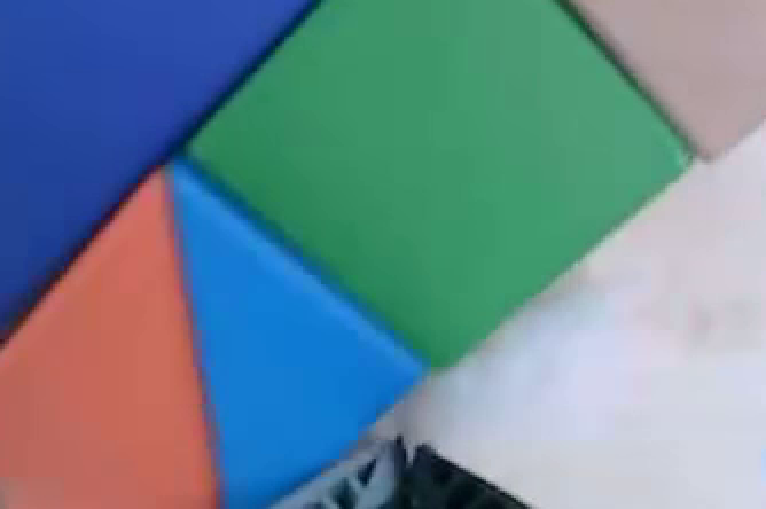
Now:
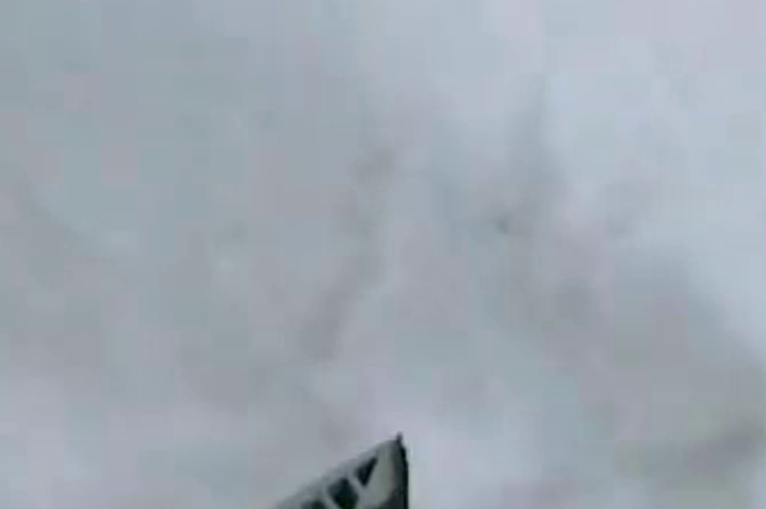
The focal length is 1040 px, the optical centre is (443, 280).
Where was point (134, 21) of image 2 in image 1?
out of view
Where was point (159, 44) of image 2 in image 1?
out of view
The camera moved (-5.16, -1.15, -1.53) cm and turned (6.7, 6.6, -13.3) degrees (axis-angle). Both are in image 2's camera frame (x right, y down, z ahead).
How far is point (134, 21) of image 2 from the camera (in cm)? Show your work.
In image 1: out of view, so can't triangulate
Depth ≈ 10.9 cm
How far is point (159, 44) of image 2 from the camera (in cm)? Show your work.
In image 1: out of view, so can't triangulate
Depth ≈ 10.9 cm
